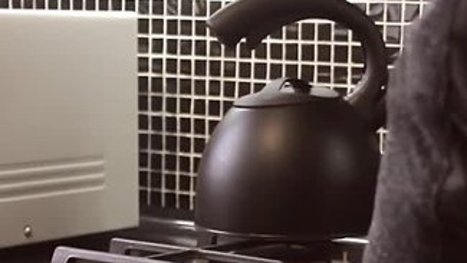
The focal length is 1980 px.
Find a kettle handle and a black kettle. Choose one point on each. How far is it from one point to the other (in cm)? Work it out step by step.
Kettle handle: at (305, 7), depth ~ 191.4 cm
Black kettle: at (293, 132), depth ~ 189.7 cm
Difference in the image plane ~ 12.2 cm
Depth difference = 191.4 - 189.7 = 1.7 cm
Straight-line distance = sqrt(difference in the image plane**2 + depth difference**2) = sqrt(12.2**2 + 1.7**2) = 12.3 cm
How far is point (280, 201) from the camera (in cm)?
189.3
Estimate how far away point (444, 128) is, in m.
1.281
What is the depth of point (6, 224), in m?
2.089
